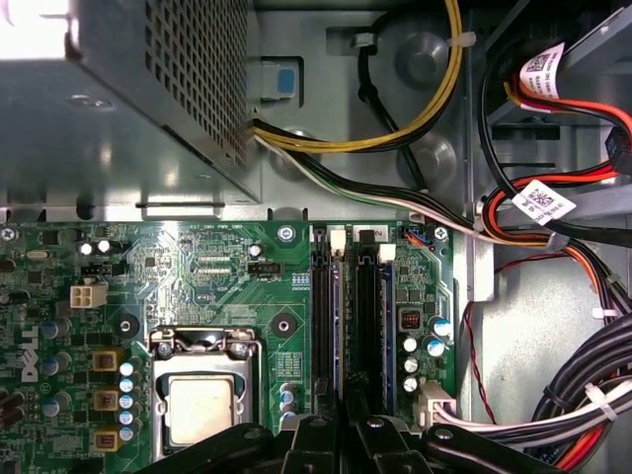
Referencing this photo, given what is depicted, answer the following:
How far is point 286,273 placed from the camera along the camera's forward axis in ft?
0.60

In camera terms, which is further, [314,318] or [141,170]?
[314,318]

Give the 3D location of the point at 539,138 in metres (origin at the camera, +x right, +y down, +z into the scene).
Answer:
(0.110, -0.051, 0.190)

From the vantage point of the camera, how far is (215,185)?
0.14 metres

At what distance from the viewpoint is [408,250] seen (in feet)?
0.60

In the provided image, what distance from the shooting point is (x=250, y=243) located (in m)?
0.18

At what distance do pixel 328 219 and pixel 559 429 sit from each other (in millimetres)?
124

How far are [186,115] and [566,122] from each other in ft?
0.59

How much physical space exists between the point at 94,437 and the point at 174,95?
0.559 feet

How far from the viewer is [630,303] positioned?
13.9cm

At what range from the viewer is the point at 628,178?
116 mm

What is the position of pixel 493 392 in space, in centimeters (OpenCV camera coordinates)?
(9.1, 7.6, 19.7)

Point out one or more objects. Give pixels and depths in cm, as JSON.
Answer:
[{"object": "motherboard", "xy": [207, 276], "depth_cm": 18.5}]

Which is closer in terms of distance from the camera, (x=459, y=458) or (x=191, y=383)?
(x=459, y=458)

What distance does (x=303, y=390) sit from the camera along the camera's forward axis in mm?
182

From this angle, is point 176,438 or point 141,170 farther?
point 176,438

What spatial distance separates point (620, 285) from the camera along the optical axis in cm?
14.5

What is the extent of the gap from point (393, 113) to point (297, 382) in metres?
0.14
